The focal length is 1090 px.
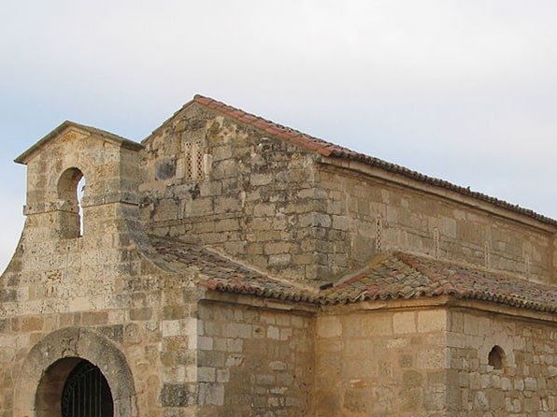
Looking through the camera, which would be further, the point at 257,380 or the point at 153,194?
the point at 153,194

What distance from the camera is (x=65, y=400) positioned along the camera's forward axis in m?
17.0

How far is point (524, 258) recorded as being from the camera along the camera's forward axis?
23.1 metres

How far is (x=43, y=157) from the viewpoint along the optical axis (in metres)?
17.1

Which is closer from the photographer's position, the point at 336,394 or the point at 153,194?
the point at 336,394

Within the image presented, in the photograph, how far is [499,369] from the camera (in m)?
16.5

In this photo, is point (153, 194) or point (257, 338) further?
point (153, 194)

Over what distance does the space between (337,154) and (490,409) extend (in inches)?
181

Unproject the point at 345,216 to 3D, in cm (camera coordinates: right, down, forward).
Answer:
(109, 13, 1781)

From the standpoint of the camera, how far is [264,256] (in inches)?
690

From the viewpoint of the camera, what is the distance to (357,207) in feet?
59.6

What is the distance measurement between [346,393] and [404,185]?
456 cm

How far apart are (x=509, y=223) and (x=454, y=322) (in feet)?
25.2

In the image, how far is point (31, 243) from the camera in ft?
55.9

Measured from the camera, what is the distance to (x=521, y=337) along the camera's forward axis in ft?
56.2

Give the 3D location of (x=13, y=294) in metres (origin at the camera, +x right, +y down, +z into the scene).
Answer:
(-4.10, 1.33, 17.17)

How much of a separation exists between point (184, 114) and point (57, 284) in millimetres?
4048

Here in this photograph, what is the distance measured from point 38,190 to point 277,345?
4.44 m

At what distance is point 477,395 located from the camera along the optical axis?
624 inches

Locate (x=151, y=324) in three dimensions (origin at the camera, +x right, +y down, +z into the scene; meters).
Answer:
(-1.74, 1.60, 15.10)

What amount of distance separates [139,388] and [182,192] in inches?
183
